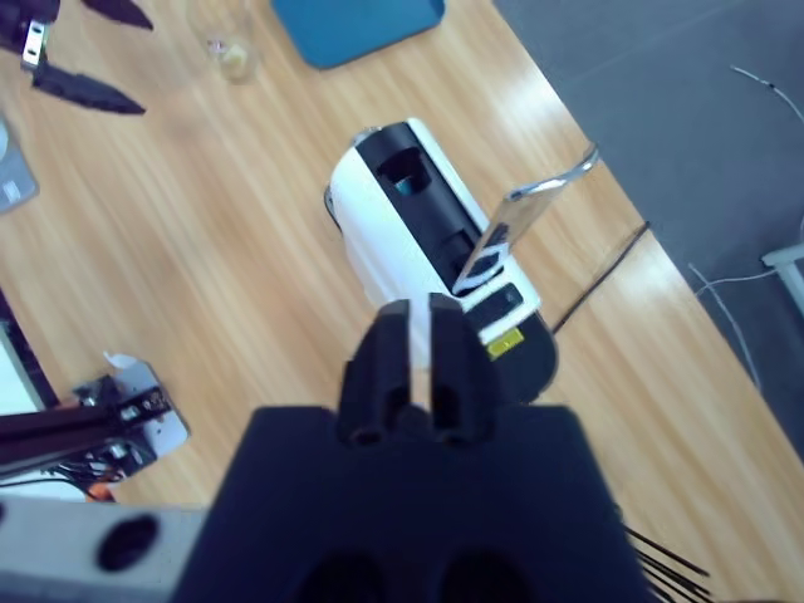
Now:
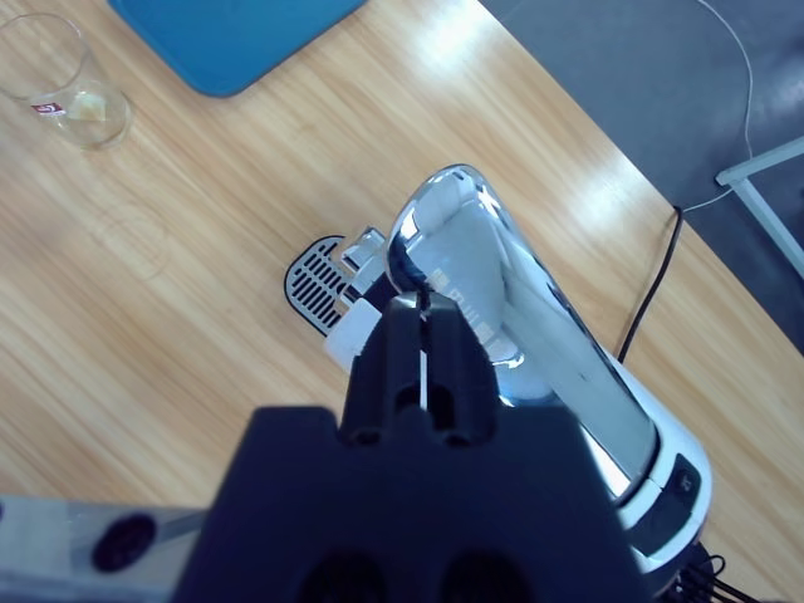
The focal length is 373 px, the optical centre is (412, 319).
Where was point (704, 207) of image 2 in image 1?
[742, 282]
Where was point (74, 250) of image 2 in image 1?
[204, 141]
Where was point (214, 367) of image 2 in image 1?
[266, 236]
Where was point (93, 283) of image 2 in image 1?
[209, 163]
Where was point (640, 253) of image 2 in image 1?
[601, 244]
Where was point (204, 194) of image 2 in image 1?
[292, 126]
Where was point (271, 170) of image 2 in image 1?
[339, 122]
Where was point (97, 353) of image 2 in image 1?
[198, 206]
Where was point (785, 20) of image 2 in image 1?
out of view
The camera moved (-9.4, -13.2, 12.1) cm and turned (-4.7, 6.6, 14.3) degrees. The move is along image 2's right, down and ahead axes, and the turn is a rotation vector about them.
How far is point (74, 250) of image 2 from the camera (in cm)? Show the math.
Same point in image 1: (204, 141)
Lens distortion: small
With the camera's turn undone = (204, 141) rotated by (4.7, -6.6, -14.3) degrees = (86, 156)
Parallax in y = 156 - 250 = -94 px
Pixels from centre = 156 - 319 = -163 px
Depth = (focal length * move down - pixels from centre * move ahead) / parallax = (373 * (-13.2) - (-163) * 12.1) / (-94) = (-4923.6 - (-1972.3)) / (-94) = -2951.3 / (-94) = 31.4 cm
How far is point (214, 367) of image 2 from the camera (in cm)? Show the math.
Same point in image 1: (266, 236)
Lens distortion: small
With the camera's turn undone = (266, 236) rotated by (4.7, -6.6, -14.3) degrees = (189, 245)
Parallax in y = 245 - 367 = -122 px
Pixels from centre = 245 - 319 = -74 px
Depth = (focal length * move down - pixels from centre * move ahead) / parallax = (373 * (-13.2) - (-74) * 12.1) / (-122) = (-4923.6 - (-895.4)) / (-122) = -4028.2 / (-122) = 33.0 cm
